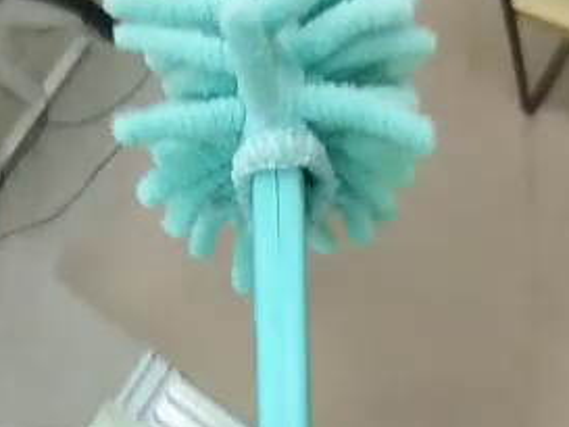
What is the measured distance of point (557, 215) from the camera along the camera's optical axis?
0.653 meters

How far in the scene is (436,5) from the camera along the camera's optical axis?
0.799m

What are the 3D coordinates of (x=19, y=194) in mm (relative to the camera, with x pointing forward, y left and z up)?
(2444, 880, 78)

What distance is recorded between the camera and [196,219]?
16.3cm

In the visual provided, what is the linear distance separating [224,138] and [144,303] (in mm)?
699

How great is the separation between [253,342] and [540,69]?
1.288 feet

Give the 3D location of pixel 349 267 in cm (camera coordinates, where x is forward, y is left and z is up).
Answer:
(72.7, -6.2, -5.1)

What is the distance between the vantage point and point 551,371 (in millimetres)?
604

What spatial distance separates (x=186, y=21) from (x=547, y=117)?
0.609 m

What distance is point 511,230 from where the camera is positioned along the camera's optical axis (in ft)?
2.190

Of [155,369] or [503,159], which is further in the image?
[155,369]

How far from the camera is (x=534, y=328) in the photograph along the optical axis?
625mm

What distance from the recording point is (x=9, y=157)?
250.7 centimetres

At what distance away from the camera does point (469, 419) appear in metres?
0.620

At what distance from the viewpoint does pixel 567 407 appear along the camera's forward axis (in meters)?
0.586

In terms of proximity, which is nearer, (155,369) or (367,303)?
(367,303)

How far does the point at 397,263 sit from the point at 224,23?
23.12 inches

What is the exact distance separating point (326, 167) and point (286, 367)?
3.9 centimetres

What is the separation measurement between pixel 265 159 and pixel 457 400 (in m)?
0.542

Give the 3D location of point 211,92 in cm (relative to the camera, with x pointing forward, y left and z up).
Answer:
(14.9, 1.4, 2.4)
